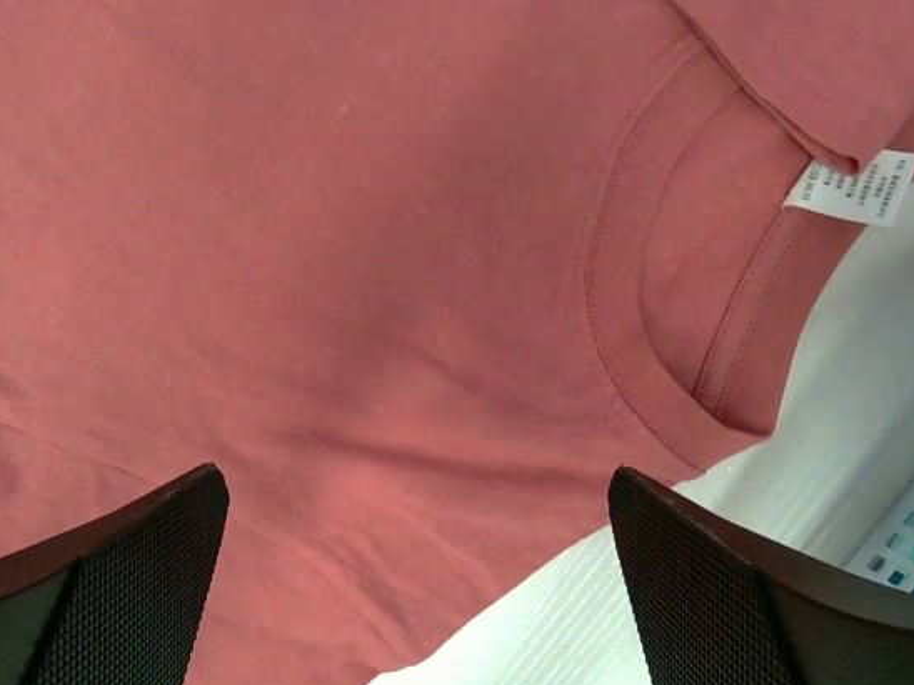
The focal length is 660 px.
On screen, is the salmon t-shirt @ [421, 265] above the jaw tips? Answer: yes
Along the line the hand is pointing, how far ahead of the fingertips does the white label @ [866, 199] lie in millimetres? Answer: about 114 millimeters
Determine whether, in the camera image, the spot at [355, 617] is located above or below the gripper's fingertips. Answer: below
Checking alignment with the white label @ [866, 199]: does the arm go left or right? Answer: right
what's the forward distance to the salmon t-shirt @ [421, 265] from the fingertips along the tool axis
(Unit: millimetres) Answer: about 100 millimeters
